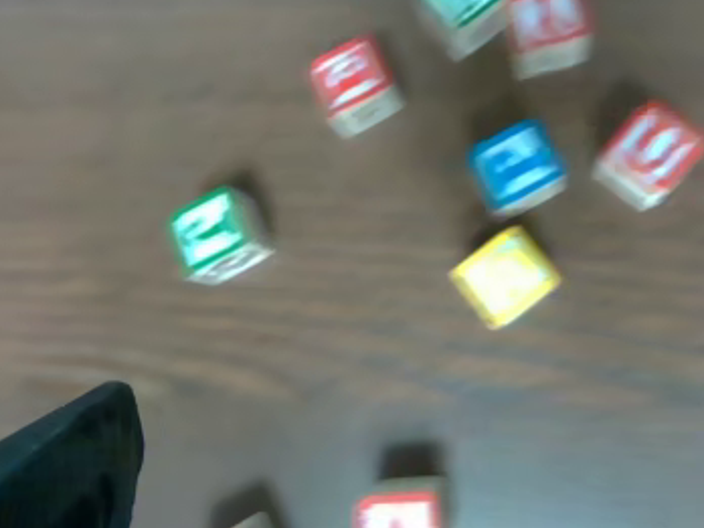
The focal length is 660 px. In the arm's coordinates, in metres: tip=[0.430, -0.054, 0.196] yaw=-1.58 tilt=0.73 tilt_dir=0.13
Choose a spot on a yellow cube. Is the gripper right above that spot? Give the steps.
Yellow cube: pixel (504, 278)
Where the gripper would land: (476, 384)
Gap right in the picture ≈ 0.014 m
Gap up in the picture ≈ 0.043 m
Picture right, in the arm's axes = (cos(yaw), sin(yaw)) = (cos(-1.58), sin(-1.58)) = (-0.009, -1.000)
Picture up, in the arm's axes = (-sin(yaw), cos(yaw)) = (1.000, -0.009)
Move = gap right * picture right + gap up * picture up = 0.014 * (-0.009, -1.000) + 0.043 * (1.000, -0.009) = (0.043, -0.014) m
Goal = tip + move = (0.430, -0.054) + (0.043, -0.014) = (0.473, -0.068) m
Distance to move = sqrt(0.043^2 + (-0.014)^2) = 0.045 m
Lined up (within 0.02 m)? 0.045 >= 0.02, so no
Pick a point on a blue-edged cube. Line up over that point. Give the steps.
Blue-edged cube: pixel (516, 166)
Where the gripper would land: (476, 384)
Gap right in the picture ≈ 0.020 m
Gap up in the picture ≈ 0.089 m
Picture right, in the arm's axes = (cos(yaw), sin(yaw)) = (cos(-1.58), sin(-1.58)) = (-0.009, -1.000)
Picture up, in the arm's axes = (-sin(yaw), cos(yaw)) = (1.000, -0.009)
Move = gap right * picture right + gap up * picture up = 0.020 * (-0.009, -1.000) + 0.089 * (1.000, -0.009) = (0.089, -0.021) m
Goal = tip + move = (0.430, -0.054) + (0.089, -0.021) = (0.519, -0.075) m
Distance to move = sqrt(0.089^2 + (-0.021)^2) = 0.091 m
Lined up already (within 0.02 m)? 0.091 >= 0.02, so no
